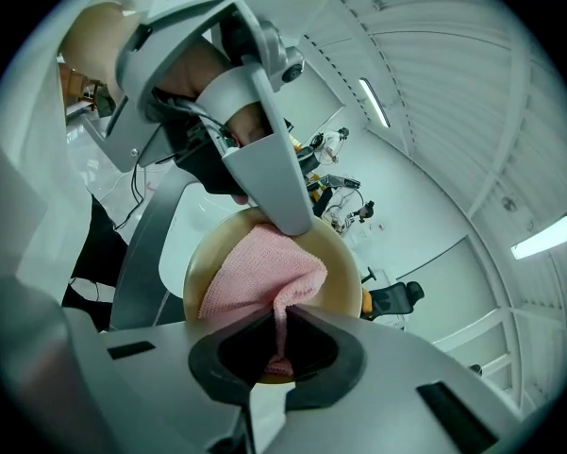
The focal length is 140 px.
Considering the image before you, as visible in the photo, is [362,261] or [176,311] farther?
[362,261]

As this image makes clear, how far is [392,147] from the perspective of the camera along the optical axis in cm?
283.7

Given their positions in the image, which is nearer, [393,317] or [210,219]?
[210,219]

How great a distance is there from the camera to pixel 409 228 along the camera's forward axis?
2.355 meters

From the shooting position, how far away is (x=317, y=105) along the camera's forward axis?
3078 millimetres

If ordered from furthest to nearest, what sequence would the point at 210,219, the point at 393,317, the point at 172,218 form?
the point at 393,317 → the point at 210,219 → the point at 172,218

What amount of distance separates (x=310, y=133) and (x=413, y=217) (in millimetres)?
3436

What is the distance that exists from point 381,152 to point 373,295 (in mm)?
3460

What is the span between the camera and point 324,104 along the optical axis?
10.014 ft

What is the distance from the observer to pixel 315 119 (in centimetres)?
339.1

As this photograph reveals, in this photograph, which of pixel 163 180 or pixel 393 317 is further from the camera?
pixel 393 317

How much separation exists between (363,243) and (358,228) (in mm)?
371

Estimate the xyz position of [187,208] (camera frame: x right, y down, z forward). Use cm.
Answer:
(-33.2, -6.7, 43.4)

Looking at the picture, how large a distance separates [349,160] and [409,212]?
2.138 metres

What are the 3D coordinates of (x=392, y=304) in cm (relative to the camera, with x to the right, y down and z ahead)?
(135.0, 94.0, 136.0)

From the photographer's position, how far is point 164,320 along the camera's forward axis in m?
0.216

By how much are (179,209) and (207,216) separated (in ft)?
0.332

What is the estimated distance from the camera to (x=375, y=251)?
108.24 inches

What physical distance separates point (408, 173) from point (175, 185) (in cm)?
397.9

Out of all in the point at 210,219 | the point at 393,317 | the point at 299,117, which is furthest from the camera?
the point at 299,117

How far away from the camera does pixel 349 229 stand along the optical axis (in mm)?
3142

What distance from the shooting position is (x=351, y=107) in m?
3.031

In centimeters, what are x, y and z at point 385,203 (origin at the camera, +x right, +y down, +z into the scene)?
(229.1, -54.3, 279.9)
